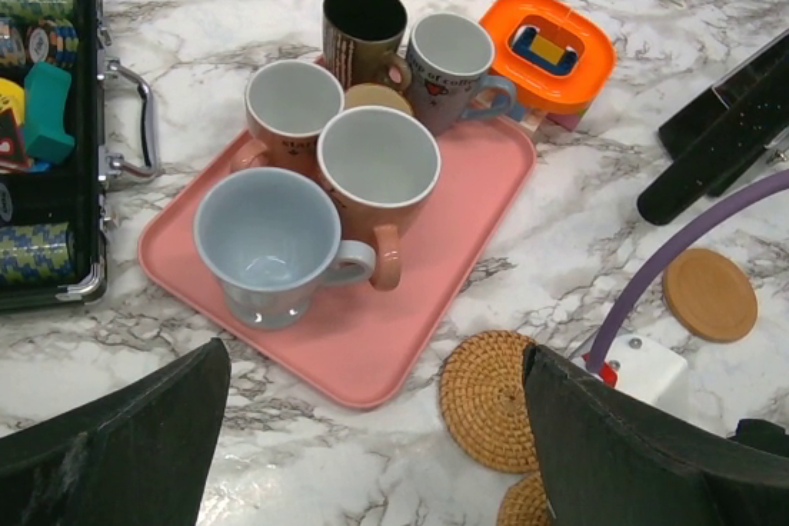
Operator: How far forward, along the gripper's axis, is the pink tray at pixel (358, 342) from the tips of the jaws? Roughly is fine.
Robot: 16 centimeters
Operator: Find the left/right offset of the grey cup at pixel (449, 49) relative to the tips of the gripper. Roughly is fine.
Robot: right: 5 centimeters
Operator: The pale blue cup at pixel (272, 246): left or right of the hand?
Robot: left
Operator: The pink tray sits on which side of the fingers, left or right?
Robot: left
